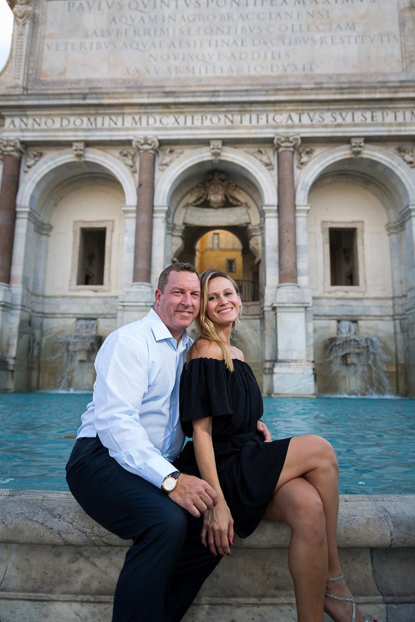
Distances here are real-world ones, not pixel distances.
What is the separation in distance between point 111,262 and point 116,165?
3.35m

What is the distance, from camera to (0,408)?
7605mm

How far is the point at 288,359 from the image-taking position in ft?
39.8

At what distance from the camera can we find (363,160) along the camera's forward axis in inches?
537

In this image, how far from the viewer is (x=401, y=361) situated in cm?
1366

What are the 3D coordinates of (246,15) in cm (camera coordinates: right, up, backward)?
(130, 994, -1415)

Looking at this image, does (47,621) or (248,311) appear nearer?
(47,621)

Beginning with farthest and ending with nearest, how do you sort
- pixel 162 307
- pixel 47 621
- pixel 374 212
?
pixel 374 212 → pixel 162 307 → pixel 47 621

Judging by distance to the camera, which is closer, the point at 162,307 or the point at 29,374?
the point at 162,307

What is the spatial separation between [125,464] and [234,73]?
14.8 m

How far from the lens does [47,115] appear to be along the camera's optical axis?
13586mm

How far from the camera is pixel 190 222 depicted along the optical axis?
1534cm

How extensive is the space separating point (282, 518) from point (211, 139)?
43.8 ft

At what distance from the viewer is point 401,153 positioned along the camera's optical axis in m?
13.4

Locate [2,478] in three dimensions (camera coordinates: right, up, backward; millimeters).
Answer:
(-1479, -1203, -3033)

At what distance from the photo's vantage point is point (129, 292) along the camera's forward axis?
1269 centimetres

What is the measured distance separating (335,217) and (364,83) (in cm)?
422

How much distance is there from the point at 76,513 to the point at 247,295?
18018 millimetres

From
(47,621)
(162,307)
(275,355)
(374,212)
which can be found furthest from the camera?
(374,212)

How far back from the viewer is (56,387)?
1413cm

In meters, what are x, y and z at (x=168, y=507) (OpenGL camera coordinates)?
(-0.14, -0.72, -1.54)

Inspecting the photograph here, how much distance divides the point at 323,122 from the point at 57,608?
556 inches

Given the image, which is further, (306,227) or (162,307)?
(306,227)
